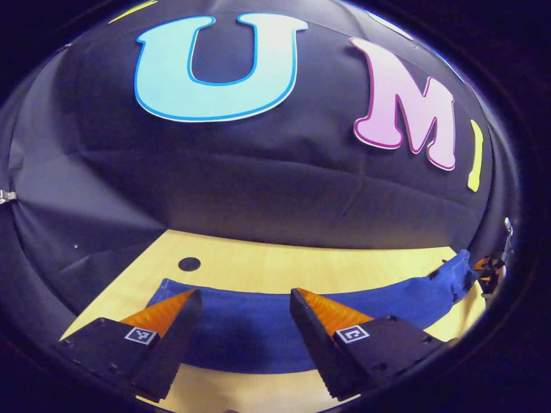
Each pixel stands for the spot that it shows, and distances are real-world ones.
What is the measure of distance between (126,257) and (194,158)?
1.270 feet

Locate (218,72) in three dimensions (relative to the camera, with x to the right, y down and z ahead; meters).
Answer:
(-0.074, -0.236, 0.201)

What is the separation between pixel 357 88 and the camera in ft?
0.744

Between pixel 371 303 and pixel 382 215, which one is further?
pixel 382 215

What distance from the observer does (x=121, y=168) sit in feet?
0.955

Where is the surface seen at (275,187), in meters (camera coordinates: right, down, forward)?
(0.001, -0.041, 0.344)

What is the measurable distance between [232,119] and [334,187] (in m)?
0.231

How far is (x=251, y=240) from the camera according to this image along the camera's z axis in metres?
0.450

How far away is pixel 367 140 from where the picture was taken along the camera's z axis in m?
0.282

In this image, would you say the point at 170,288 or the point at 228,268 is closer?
the point at 170,288

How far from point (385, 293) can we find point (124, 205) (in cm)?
68.2

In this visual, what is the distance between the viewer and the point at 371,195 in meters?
0.358

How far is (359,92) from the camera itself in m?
0.232

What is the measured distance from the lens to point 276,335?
0.215 m

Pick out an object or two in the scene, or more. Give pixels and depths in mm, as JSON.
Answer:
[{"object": "table", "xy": [281, 261], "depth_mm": 400}, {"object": "blue denim jeans", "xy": [281, 320], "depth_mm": 244}]

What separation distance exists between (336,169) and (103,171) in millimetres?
519

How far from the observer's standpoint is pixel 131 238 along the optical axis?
0.393 metres

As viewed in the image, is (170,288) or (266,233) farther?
(266,233)
